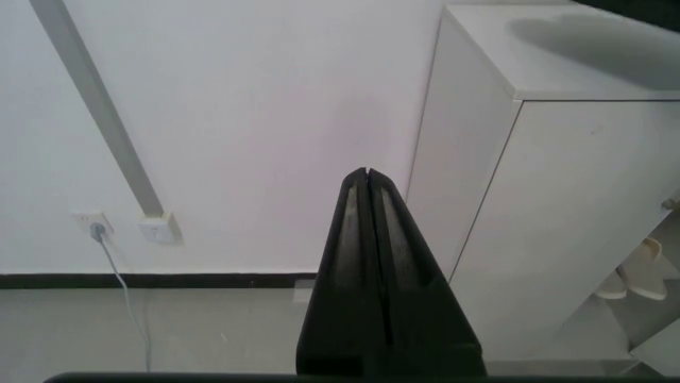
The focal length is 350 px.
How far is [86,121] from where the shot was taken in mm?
675

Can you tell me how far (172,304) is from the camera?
40.05 inches

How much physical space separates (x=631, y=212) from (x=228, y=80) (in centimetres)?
66.1

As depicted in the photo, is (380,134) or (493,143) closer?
(493,143)

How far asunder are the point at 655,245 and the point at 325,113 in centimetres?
77.9

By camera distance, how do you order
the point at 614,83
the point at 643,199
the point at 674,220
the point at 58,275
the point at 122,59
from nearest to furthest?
the point at 614,83 < the point at 643,199 < the point at 122,59 < the point at 674,220 < the point at 58,275

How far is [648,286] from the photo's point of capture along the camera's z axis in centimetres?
68.2

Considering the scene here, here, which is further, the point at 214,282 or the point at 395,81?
the point at 214,282

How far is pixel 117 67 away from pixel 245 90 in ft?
0.739

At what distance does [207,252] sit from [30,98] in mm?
508

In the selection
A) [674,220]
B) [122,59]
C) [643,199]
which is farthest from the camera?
[674,220]

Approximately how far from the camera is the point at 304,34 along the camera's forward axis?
588mm

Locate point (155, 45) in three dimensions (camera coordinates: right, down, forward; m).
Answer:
(-0.312, -0.255, 0.589)

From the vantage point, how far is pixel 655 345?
775 mm

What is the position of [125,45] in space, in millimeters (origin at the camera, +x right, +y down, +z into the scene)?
(-362, -255, 588)

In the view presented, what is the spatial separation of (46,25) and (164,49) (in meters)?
0.175

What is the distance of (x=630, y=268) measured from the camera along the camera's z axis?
71.0cm

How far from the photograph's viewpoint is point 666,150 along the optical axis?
1.258 feet

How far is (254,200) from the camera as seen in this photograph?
82.8 centimetres

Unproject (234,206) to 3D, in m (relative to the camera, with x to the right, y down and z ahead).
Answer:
(-0.252, 0.030, 0.842)

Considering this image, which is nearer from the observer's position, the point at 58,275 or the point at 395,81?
the point at 395,81

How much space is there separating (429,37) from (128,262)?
955 mm

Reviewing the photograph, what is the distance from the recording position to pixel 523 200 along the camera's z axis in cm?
42.5
